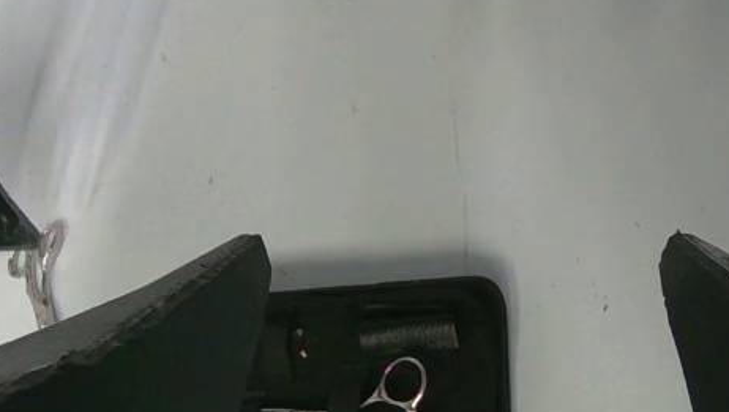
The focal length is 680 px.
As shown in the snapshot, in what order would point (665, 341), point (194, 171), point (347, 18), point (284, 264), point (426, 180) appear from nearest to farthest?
point (665, 341), point (426, 180), point (284, 264), point (347, 18), point (194, 171)

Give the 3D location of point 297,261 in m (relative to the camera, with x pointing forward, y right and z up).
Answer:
(0.413, -0.038, -0.032)

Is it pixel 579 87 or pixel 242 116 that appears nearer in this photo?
pixel 579 87

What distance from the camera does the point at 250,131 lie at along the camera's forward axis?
466 millimetres

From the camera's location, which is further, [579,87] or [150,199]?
[150,199]

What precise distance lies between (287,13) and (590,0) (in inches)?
8.56

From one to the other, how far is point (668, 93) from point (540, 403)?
16.2 centimetres

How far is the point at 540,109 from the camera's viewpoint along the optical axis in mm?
353

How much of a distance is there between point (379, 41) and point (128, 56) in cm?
23.8

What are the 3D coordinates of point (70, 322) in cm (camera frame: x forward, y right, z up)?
(10.4, -4.1, -1.6)

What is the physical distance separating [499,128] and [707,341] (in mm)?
257

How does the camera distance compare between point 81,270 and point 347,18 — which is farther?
point 81,270

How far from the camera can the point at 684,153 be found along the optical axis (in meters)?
0.304

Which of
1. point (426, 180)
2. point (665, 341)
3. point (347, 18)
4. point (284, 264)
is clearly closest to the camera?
point (665, 341)

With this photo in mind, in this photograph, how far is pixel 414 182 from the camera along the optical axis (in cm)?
38.4

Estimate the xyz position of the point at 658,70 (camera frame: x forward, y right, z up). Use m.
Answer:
(0.322, 0.148, 0.068)

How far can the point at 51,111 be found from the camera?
0.598 m

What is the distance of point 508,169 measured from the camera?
35.4cm

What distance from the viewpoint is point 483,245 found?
1.146ft

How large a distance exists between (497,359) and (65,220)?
368mm

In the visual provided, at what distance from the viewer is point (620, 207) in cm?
31.5

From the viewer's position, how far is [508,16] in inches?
14.94

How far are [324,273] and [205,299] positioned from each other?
28.1 cm
